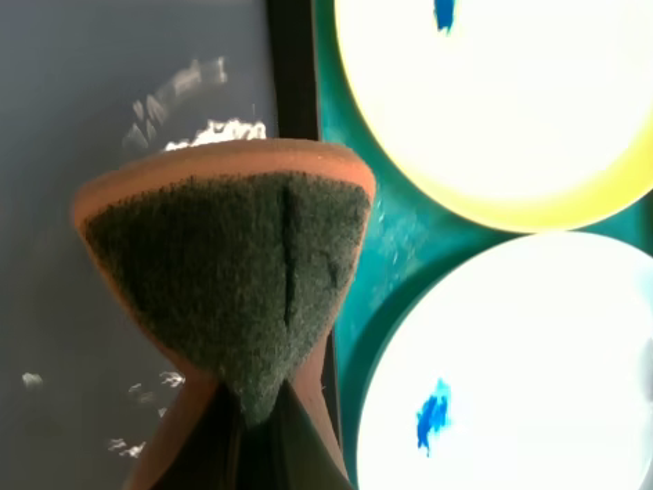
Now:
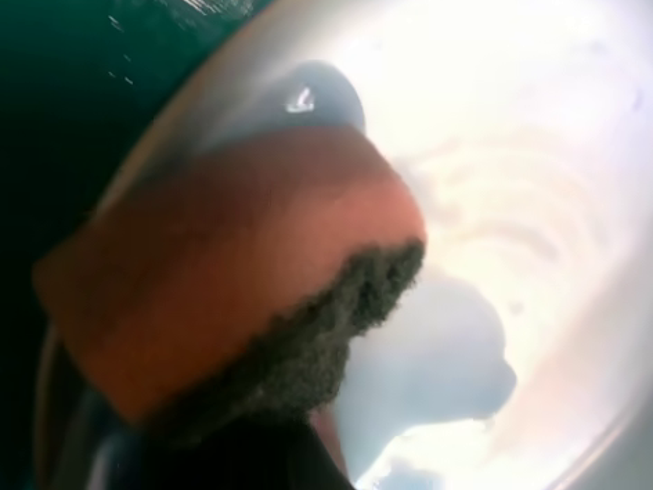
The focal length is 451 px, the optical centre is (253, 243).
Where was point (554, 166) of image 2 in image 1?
[566, 339]
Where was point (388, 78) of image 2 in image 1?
[491, 296]
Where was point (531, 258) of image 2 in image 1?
[559, 383]
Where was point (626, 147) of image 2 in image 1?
[601, 335]
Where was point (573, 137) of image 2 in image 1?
[574, 327]
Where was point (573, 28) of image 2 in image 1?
[567, 283]
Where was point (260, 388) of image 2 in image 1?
moved
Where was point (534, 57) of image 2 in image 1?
[552, 292]
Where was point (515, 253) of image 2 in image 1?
[550, 379]
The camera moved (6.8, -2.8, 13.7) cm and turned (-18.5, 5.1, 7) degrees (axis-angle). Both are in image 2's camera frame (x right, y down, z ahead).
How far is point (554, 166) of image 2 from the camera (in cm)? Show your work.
Same point in image 1: (566, 339)
Lens distortion: small
Without the rotation = (566, 339) rotated by (18.5, -5.1, -7) degrees = (509, 157)
Parallax in x = 509 − 554 = -45 px
Pixels from centre = 509 − 253 = 256 px
Depth = (focal length × move right − pixels from centre × move ahead) ÷ parallax = (451 × 6.8 − 256 × 13.7) ÷ (-45) = (3066.8 − 3507.2) ÷ (-45) = -440.4 ÷ (-45) = 9.8 cm
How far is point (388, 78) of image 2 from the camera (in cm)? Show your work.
Same point in image 1: (491, 296)
Lens distortion: small
Without the rotation = (491, 296) rotated by (18.5, -5.1, -7) degrees = (442, 123)
Parallax in x = 442 − 388 = 54 px
Pixels from centre = 442 − 253 = 189 px
Depth = (focal length × move right − pixels from centre × move ahead) ÷ parallax = (451 × 6.8 − 189 × 13.7) ÷ 54 = (3066.8 − 2589.3) ÷ 54 = 477.5 ÷ 54 = 8.8 cm
